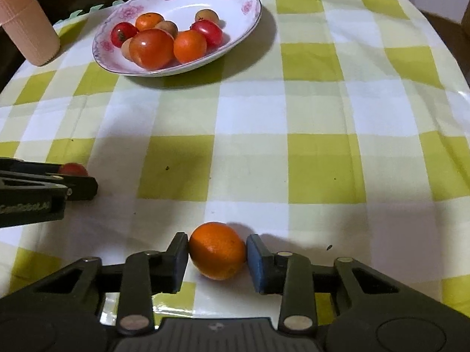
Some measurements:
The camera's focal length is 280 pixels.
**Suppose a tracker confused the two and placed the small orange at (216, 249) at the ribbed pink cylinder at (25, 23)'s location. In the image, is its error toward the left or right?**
Left

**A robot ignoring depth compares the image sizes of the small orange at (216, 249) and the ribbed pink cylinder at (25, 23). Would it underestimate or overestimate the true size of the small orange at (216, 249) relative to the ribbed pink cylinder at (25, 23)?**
Overestimate

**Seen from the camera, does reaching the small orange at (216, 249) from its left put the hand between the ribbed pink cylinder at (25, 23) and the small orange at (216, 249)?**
Yes

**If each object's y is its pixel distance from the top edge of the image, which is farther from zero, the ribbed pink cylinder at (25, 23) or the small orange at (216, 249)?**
The small orange

